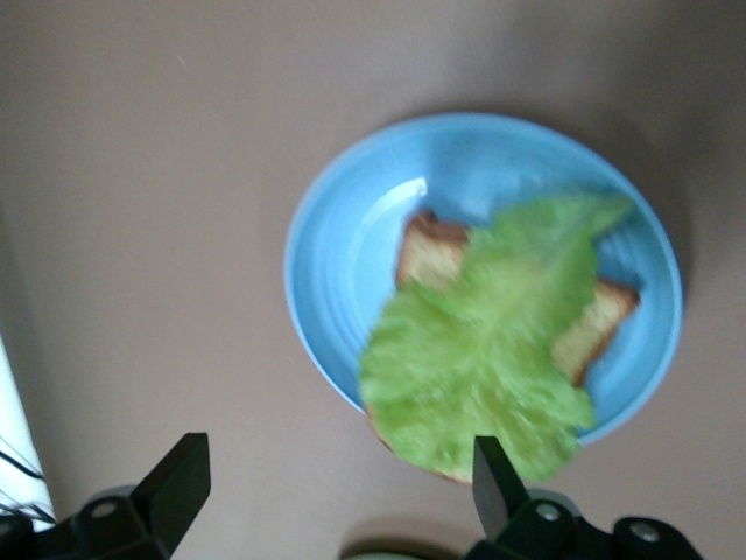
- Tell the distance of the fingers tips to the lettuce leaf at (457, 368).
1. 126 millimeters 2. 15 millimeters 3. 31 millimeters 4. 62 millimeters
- 4
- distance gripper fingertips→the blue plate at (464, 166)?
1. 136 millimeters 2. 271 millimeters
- 1
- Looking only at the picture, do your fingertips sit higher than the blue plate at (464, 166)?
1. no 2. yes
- 1
